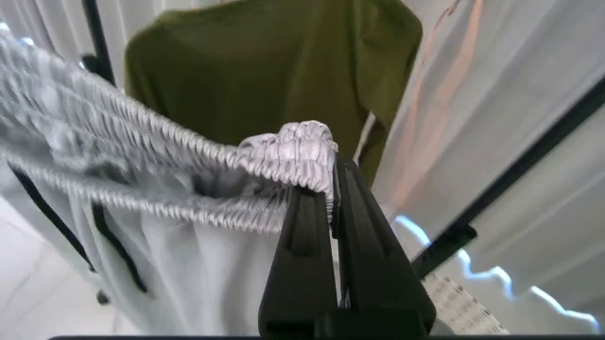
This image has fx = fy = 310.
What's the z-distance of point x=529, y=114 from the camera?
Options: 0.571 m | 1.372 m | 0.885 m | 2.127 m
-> 0.885 m
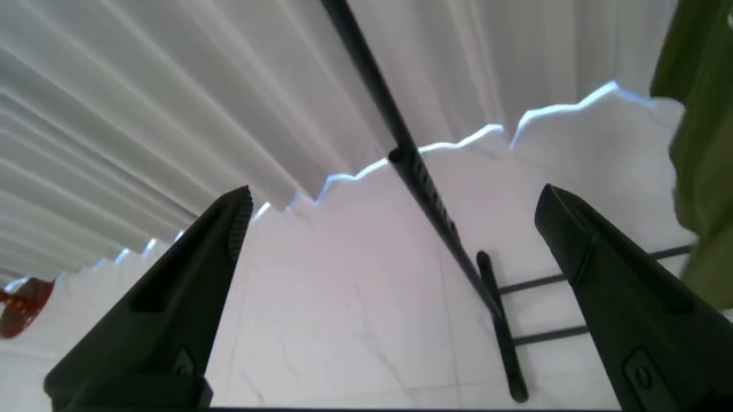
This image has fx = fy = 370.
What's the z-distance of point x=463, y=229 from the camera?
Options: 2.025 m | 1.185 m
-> 1.185 m
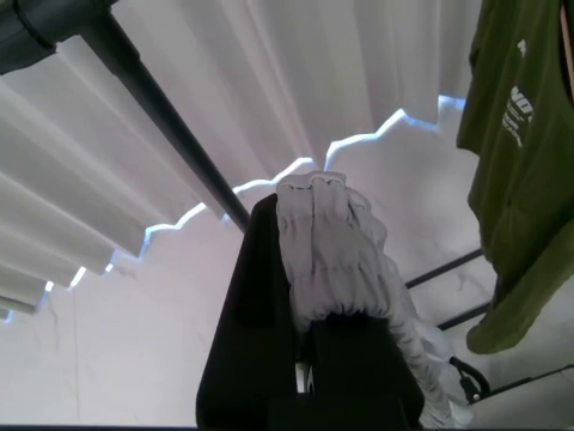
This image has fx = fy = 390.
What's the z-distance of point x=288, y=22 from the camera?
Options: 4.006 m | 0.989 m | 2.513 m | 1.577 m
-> 0.989 m
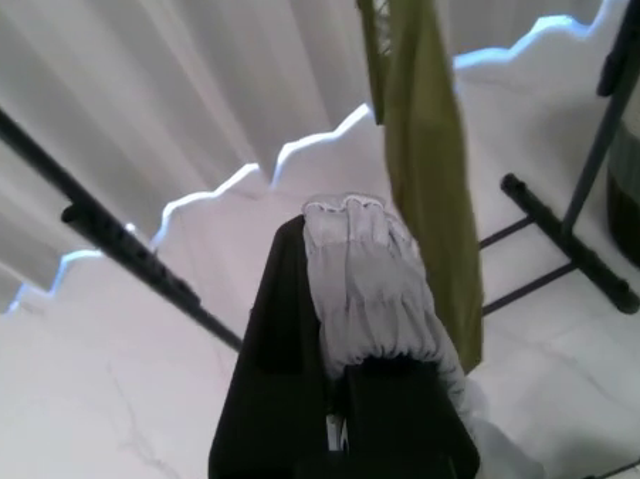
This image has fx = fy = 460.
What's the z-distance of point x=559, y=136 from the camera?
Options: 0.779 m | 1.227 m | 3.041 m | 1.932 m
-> 1.227 m
